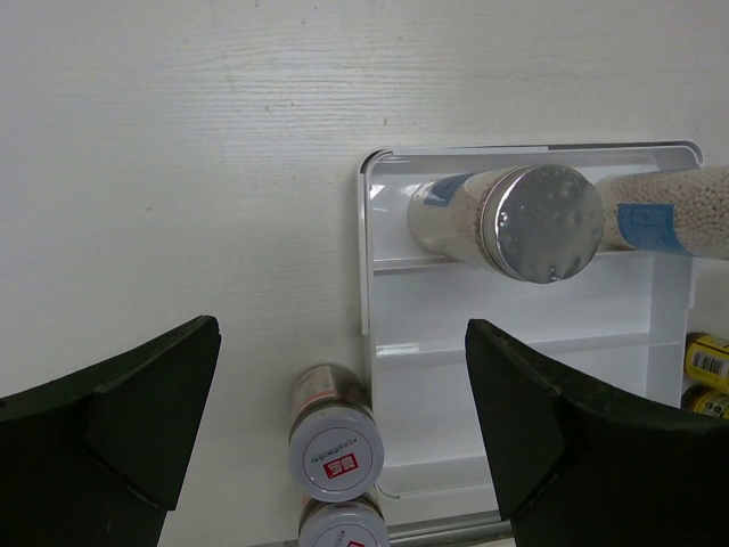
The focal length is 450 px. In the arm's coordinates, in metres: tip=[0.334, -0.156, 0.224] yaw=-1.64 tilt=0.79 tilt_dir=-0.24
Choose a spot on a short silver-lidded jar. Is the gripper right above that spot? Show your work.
Short silver-lidded jar: at (527, 222)
Spot straight below the gripper: (307, 270)
Offset right in the image: about 0.094 m
Offset up in the image: about 0.036 m
Image right, in the arm's axes = (cos(yaw), sin(yaw)) = (cos(-1.64), sin(-1.64)) = (-0.069, -0.998)
Image up, in the arm's axes = (-sin(yaw), cos(yaw)) = (0.998, -0.069)
Move = offset right * image right + offset up * image up = 0.094 * (-0.069, -0.998) + 0.036 * (0.998, -0.069) = (0.029, -0.096) m
Goal = tip + move = (0.334, -0.156) + (0.029, -0.096) = (0.363, -0.252) m
Distance to move = sqrt(0.029^2 + (-0.096)^2) = 0.100 m
Lined up (within 0.02 m)? 0.100 >= 0.02, so no
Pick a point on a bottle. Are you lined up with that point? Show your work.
Bottle: at (335, 443)
Spot straight below the gripper: (307, 270)
Offset right in the image: about 0.011 m
Offset up in the image: about -0.101 m
Image right, in the arm's axes = (cos(yaw), sin(yaw)) = (cos(-1.64), sin(-1.64)) = (-0.069, -0.998)
Image up, in the arm's axes = (-sin(yaw), cos(yaw)) = (0.998, -0.069)
Move = offset right * image right + offset up * image up = 0.011 * (-0.069, -0.998) + (-0.101) * (0.998, -0.069) = (-0.102, -0.004) m
Goal = tip + move = (0.334, -0.156) + (-0.102, -0.004) = (0.232, -0.160) m
Distance to move = sqrt((-0.102)^2 + (-0.004)^2) = 0.102 m
Lined up (within 0.02 m)? 0.102 >= 0.02, so no
